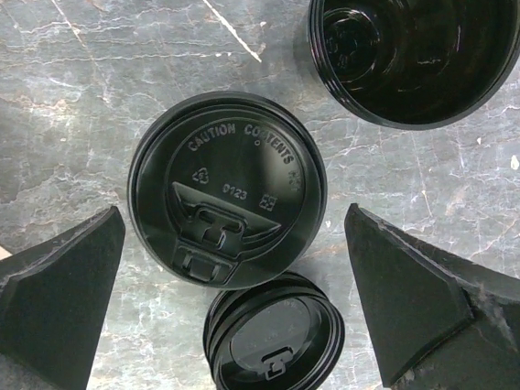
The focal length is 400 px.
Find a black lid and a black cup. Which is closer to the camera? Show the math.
Black lid: pixel (227, 174), depth ≈ 16.8 cm
Black cup: pixel (416, 26), depth ≈ 22.1 cm
Depths: 16.8 < 22.1
Closer: black lid
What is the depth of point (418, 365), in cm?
9.1
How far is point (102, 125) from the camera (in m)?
0.258
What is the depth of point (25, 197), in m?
0.263
